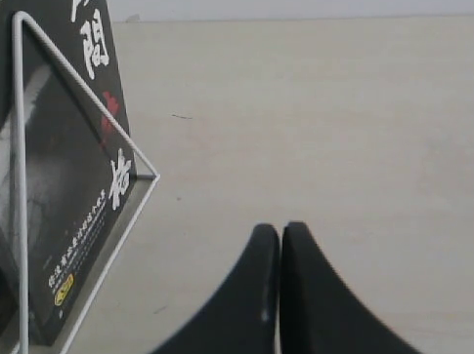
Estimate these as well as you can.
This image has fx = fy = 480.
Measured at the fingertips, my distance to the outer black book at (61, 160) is 20.3 centimeters.
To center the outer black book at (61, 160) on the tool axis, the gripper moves 12.5 centimeters left and 4.1 centimeters down.
